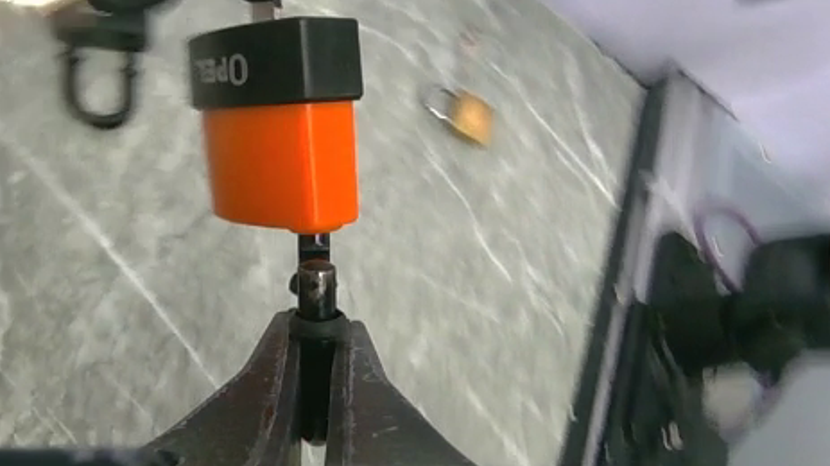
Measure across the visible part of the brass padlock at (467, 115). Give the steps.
Actual size ~ 5.4 cm
Opposite edges: (431, 91), (491, 131)
Size in the image = sqrt((491 - 431)**2 + (131 - 91)**2) = 72 px
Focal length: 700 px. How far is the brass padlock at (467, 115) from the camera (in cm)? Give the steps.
Distance = focal length * actual size / size in the image = 700 * 5.4 / 72 = 52.5 cm
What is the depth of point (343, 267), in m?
0.448
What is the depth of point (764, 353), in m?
0.481
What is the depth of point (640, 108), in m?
0.660
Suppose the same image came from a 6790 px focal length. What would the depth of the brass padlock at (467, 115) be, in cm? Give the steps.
Distance = focal length * actual size / size in the image = 6790 * 5.4 / 72 = 509.2 cm
